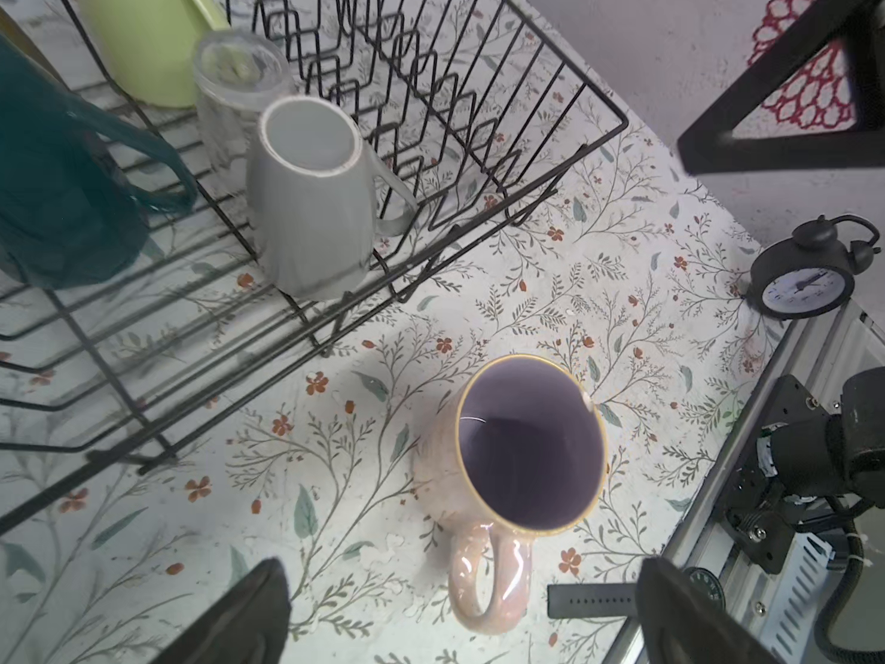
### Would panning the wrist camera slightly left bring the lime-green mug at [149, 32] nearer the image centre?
yes

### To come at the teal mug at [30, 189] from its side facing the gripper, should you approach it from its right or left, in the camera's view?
right

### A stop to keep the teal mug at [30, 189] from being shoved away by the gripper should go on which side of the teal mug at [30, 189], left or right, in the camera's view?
left

